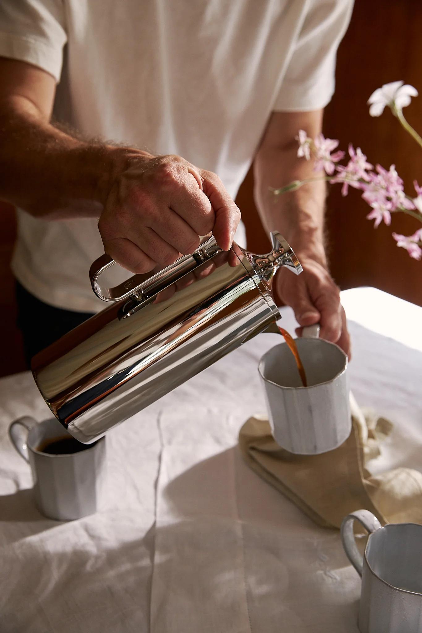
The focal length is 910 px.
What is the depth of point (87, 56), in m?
1.09
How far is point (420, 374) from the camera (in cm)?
107.6
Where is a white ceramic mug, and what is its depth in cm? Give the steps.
Location: (311, 402)
Edges: (304, 328), (314, 454)
Size in pixels = √((314 − 304)² + (454 − 328)²) = 126 px
Real size ≈ 11.6 cm
Depth = focal length × real size / size in pixels = 910 × 11.6 / 126 = 83.8 cm
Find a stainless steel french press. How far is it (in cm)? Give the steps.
Location: (157, 333)
Edges: (47, 403), (290, 249)
Size in pixels = √((290 − 47)² + (403 − 249)²) = 288 px
Real size ≈ 23.0 cm
Depth = focal length × real size / size in pixels = 910 × 23.0 / 288 = 72.7 cm
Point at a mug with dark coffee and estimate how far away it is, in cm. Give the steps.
Location: (61, 468)
Edges: (25, 416), (91, 513)
Size in pixels = √((91 − 25)² + (513 − 416)²) = 117 px
Real size ≈ 10.9 cm
Depth = focal length × real size / size in pixels = 910 × 10.9 / 117 = 84.8 cm
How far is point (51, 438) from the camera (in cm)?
89.7
